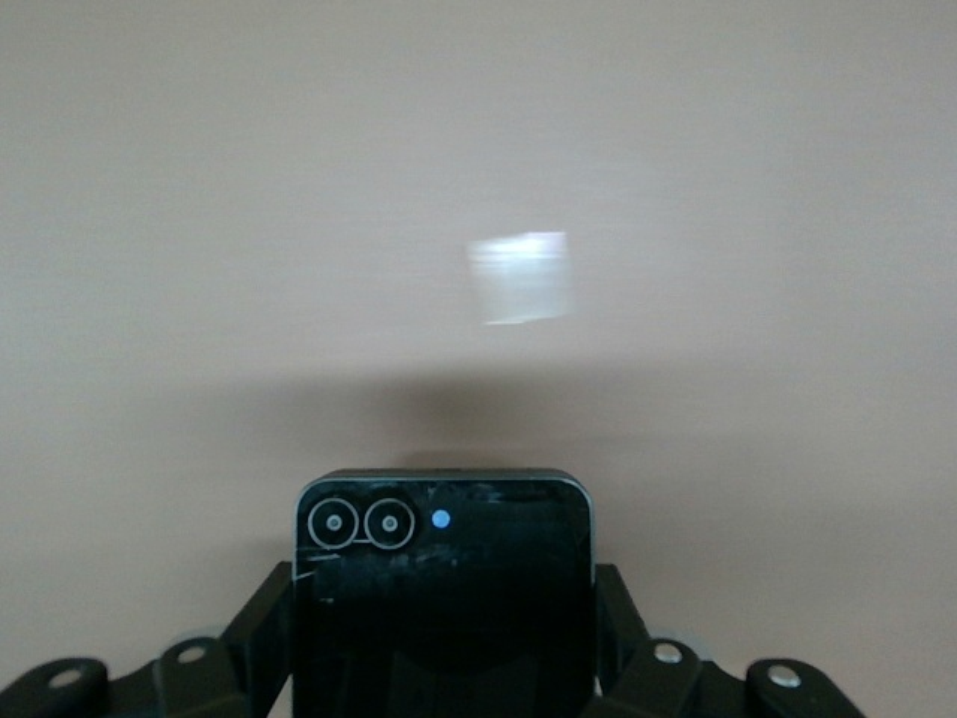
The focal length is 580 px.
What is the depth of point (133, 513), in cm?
21.2
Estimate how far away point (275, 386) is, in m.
0.209
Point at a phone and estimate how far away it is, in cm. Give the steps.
Position in the image: (443, 584)
Edge pixels: (293, 593), (592, 593)
Apparent span = 592 − 293 = 299 px
Actual span ≈ 6.9 cm
Distance from the camera = focal length × actual span ÷ apparent span = 580 × 6.9 ÷ 299 = 13.4 cm
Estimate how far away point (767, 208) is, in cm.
20.5
